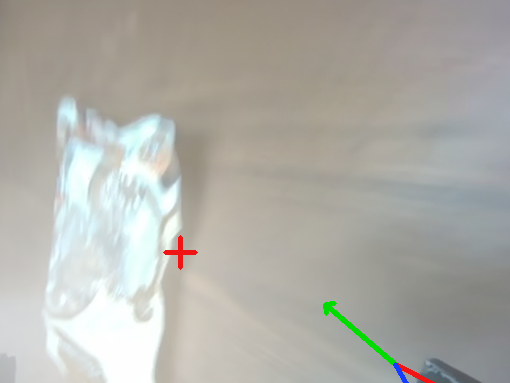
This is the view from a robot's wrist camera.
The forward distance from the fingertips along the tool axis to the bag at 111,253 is 195 mm.
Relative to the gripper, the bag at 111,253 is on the left.
